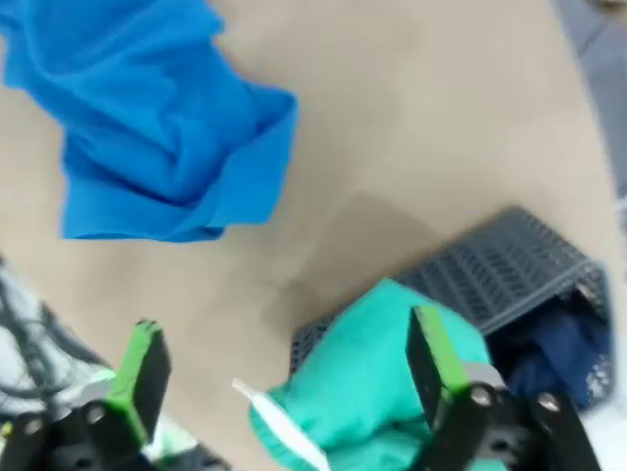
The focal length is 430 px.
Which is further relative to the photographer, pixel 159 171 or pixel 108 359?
pixel 108 359

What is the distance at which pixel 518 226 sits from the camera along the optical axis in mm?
360

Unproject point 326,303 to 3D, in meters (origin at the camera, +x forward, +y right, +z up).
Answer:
(0.426, 0.013, -0.068)

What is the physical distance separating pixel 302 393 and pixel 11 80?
0.30m

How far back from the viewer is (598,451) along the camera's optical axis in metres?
1.12

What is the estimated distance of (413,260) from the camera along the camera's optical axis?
40.9 cm

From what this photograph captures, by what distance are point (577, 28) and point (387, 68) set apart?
1.27 m

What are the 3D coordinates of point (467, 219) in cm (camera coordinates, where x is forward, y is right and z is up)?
(39.3, 14.7, 1.5)

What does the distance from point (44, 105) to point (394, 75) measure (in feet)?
0.87

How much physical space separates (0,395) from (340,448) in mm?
771

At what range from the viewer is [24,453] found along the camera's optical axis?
2.85 inches

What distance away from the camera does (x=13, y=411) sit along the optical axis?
69.5 cm

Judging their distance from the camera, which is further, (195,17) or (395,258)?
(395,258)

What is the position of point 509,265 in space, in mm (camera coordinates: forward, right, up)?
(328, 161, -25)

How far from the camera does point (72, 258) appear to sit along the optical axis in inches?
15.19

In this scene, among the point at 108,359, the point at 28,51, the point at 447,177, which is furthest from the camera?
the point at 108,359

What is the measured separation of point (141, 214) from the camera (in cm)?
25.4

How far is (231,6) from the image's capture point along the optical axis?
0.974 feet

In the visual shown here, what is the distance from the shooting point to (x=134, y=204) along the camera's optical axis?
255mm

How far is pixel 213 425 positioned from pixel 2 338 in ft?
1.43

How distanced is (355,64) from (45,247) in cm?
34.6

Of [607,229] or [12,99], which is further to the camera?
[607,229]

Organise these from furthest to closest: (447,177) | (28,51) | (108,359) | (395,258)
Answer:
(108,359) > (395,258) > (447,177) > (28,51)
